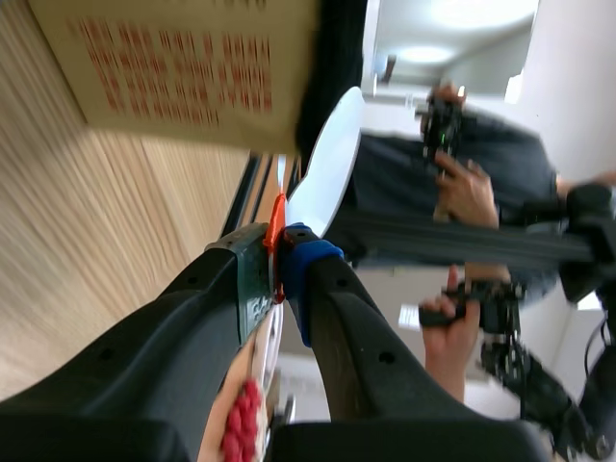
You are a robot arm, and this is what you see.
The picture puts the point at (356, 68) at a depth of 0.13 m.
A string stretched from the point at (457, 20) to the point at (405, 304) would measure 1.93 m.
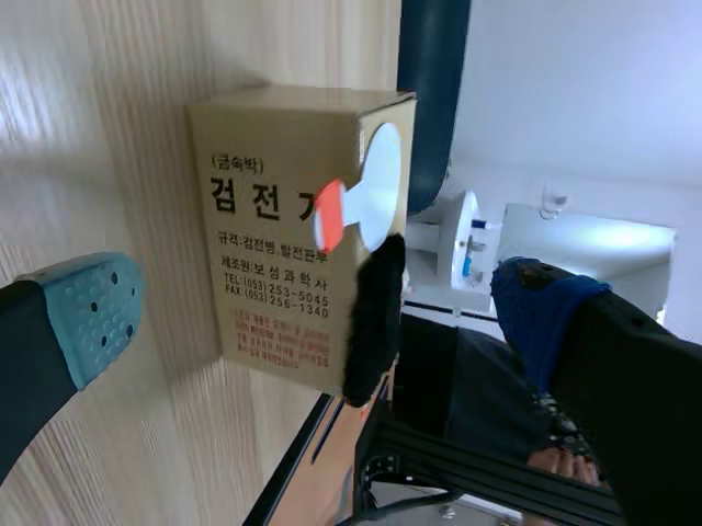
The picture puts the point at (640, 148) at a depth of 2.12 m.
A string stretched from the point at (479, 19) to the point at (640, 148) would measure 1.17 m.
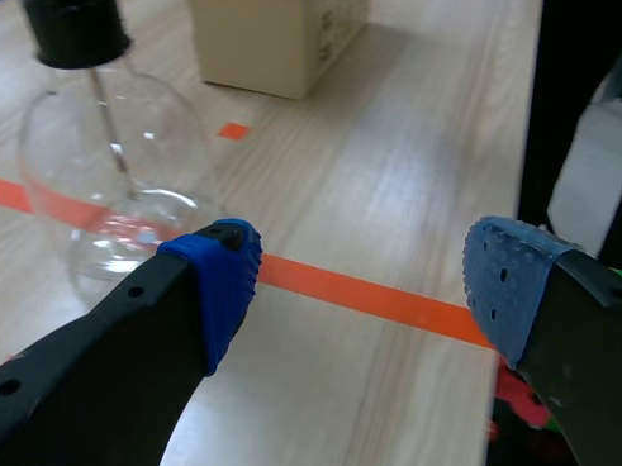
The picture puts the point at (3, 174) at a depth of 0.34 m.
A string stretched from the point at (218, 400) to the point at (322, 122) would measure 0.23 m.
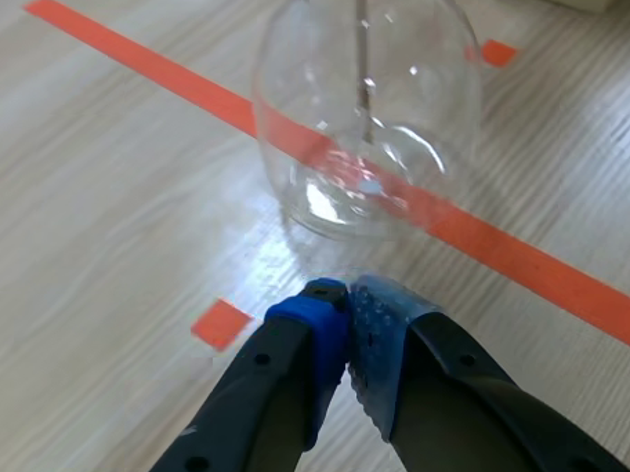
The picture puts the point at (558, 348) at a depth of 0.21 m.
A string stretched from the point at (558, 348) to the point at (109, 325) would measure 0.19 m.
